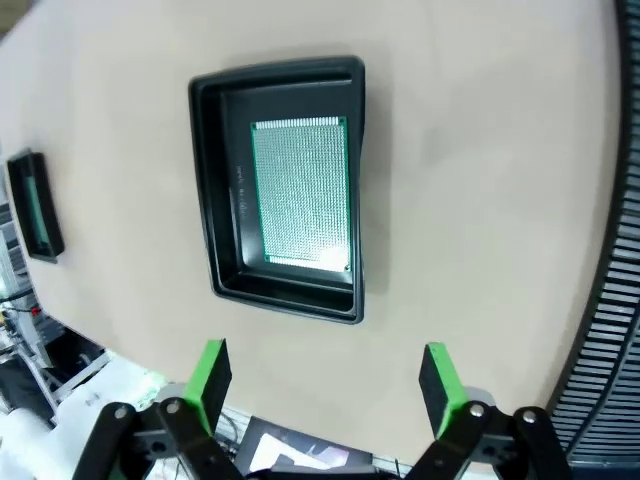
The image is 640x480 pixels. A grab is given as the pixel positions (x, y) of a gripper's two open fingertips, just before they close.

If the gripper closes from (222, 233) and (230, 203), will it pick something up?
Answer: No

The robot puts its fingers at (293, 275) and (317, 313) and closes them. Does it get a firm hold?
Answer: Yes

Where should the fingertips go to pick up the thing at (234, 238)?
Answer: [[340, 195], [388, 197]]

